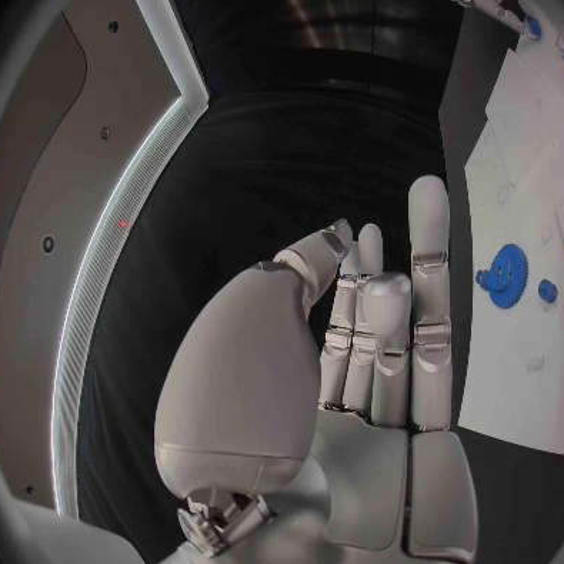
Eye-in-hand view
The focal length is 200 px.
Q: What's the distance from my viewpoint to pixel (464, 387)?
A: 17.7 cm
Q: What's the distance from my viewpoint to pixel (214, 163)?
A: 101.6 cm
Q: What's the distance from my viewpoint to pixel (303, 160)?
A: 77.2 cm
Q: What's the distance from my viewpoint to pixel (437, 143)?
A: 58.9 cm
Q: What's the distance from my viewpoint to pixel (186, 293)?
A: 76.6 cm
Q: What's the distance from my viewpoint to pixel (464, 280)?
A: 23.2 cm
